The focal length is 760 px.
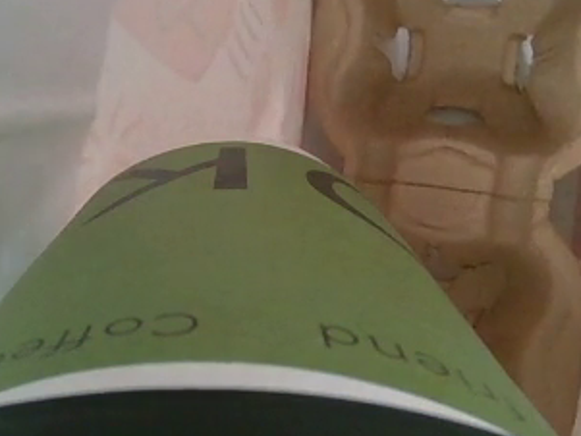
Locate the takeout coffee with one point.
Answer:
[238, 276]

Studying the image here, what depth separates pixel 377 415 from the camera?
0.06 metres

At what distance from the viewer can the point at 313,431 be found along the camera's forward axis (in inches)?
2.22

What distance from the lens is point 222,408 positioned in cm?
5.8

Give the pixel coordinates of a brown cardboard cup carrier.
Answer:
[470, 83]

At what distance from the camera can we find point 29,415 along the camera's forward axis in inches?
2.24

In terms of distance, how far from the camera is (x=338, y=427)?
57 mm
